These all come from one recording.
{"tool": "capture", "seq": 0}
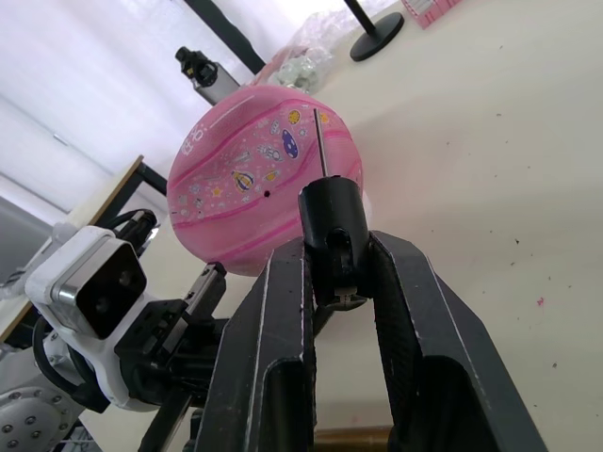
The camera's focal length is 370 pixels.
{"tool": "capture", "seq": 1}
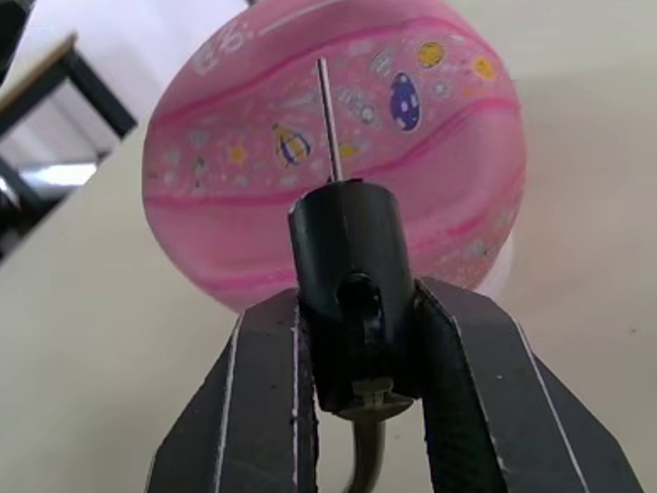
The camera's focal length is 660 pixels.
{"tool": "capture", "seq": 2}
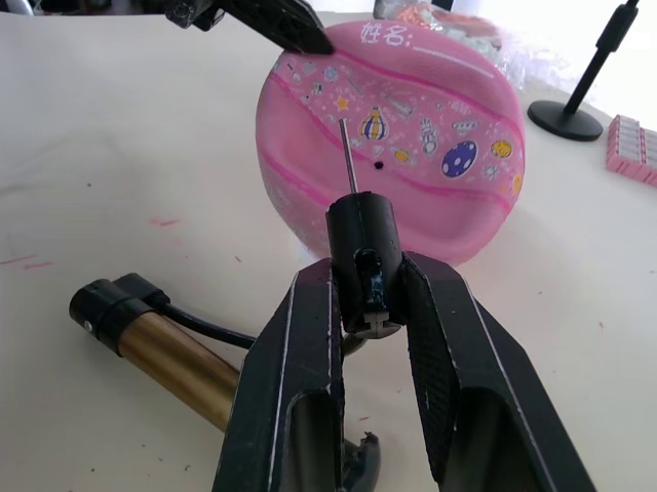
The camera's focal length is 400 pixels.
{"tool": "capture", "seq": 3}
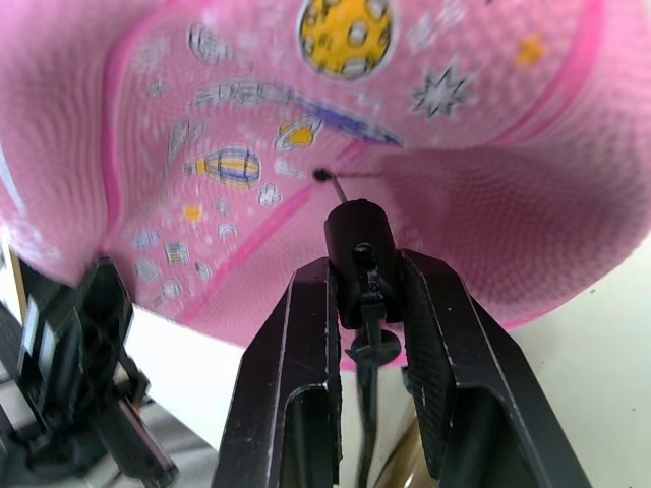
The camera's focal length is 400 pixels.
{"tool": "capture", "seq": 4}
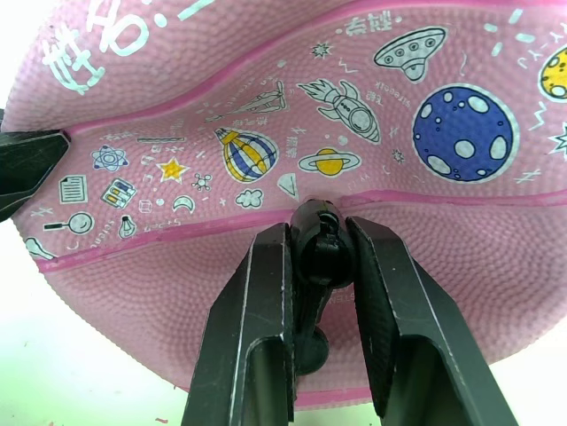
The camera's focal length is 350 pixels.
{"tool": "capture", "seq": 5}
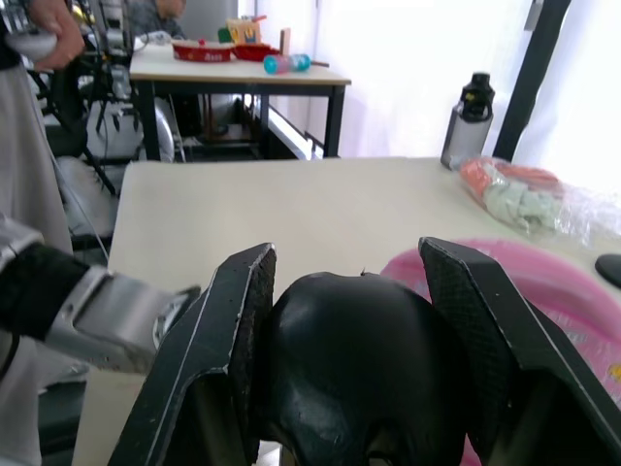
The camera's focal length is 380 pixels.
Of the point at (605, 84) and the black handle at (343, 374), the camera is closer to the black handle at (343, 374).
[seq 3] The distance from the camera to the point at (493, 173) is 3.5 inches.
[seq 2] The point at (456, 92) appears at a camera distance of 9.7 inches.
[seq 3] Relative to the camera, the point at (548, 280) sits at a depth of 3.6 inches.
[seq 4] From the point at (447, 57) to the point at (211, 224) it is 3.3 inches.
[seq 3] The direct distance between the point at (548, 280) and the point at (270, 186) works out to 3.3 inches.
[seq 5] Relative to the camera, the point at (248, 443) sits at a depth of 2.5 inches.
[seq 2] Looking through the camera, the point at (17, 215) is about 11.7 inches away.
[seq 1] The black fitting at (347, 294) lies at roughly 3.7 inches from the camera.
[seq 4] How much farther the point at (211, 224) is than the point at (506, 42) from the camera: 1.9 inches.
